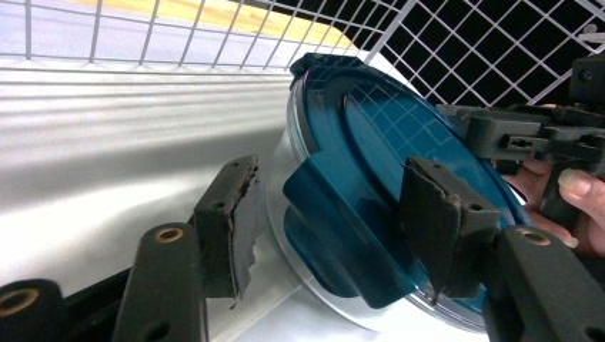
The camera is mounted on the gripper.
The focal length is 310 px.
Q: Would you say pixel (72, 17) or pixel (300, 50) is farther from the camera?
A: Pixel (300, 50).
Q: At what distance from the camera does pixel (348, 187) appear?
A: 9.7cm.
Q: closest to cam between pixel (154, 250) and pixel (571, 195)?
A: Pixel (154, 250).
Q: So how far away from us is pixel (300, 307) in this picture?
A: 15.6cm.
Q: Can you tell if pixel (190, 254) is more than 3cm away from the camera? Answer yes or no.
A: Yes.
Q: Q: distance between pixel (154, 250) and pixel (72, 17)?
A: 20.4cm.
